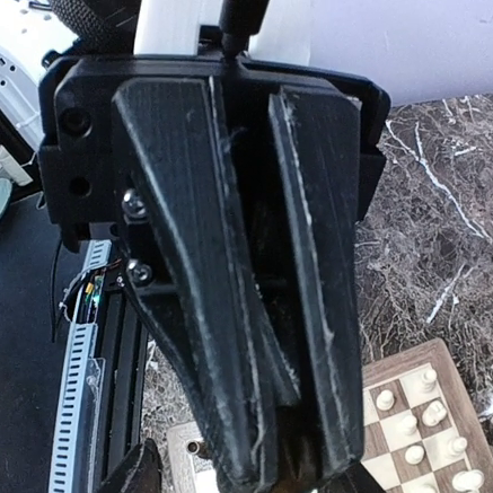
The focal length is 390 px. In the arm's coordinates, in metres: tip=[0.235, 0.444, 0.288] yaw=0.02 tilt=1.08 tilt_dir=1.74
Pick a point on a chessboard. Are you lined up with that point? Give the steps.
Chessboard: at (427, 456)
Spot straight below the gripper: (322, 487)
Error right in the image ≈ 0.095 m
Error up in the image ≈ 0.014 m
Image right, in the arm's axes = (cos(yaw), sin(yaw)) = (cos(0.02), sin(0.02)) = (1.000, 0.020)
Image up, in the arm's axes = (-sin(yaw), cos(yaw)) = (-0.020, 1.000)
Move = error right × image right + error up × image up = 0.095 × (1.000, 0.020) + 0.014 × (-0.020, 1.000) = (0.095, 0.016) m
Target = tip + move = (0.235, 0.444) + (0.095, 0.016) = (0.330, 0.460) m
Distance to move = √(0.095² + 0.016²) = 0.096 m
Lined up (within 0.02 m)? 0.096 ≥ 0.02, so no
